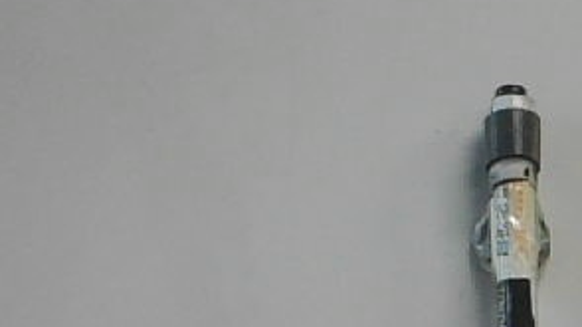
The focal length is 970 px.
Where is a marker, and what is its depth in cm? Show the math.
Location: (513, 238)
Edge pixels: (482, 262), (543, 262)
Size in the image = 543 - 482 = 61 px
Actual size ≈ 2.4 cm
Distance from the camera = focal length * actual size / size in the image = 970 * 2.4 / 61 = 38.2 cm
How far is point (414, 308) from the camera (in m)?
0.377
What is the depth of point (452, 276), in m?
0.379
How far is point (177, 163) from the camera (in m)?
0.385
